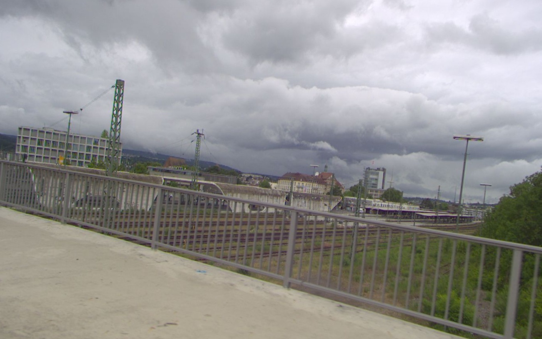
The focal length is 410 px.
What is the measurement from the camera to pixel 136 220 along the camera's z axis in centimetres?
675

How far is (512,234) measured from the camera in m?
48.2

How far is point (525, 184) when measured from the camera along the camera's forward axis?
241 ft

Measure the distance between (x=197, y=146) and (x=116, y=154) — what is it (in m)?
46.0

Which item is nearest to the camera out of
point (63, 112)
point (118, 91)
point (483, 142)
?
point (483, 142)

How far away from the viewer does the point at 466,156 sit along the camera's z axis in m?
22.8

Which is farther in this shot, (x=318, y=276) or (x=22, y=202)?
(x=318, y=276)

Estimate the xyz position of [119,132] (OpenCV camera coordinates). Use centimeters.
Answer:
(-982, -228, 2753)

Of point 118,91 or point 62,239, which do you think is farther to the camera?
point 118,91

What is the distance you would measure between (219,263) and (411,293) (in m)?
20.7

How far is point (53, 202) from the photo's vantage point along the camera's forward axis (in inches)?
315

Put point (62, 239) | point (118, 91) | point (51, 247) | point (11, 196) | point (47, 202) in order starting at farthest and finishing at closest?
1. point (118, 91)
2. point (11, 196)
3. point (47, 202)
4. point (62, 239)
5. point (51, 247)

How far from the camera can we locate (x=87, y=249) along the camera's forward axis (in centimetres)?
671

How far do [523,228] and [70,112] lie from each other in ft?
158

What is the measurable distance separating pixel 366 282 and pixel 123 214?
40924 mm

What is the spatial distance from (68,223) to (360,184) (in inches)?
2015

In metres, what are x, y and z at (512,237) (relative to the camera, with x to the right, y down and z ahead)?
(28.51, 7.71, 46.75)

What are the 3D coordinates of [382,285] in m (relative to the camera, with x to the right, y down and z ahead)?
(12.16, 12.16, 43.75)

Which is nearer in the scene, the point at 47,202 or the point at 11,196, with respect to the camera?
the point at 47,202

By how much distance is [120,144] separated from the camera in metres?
27.6

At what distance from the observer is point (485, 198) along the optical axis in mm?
59181

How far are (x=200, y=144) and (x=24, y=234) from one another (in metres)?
66.8

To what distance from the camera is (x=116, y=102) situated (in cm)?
2751
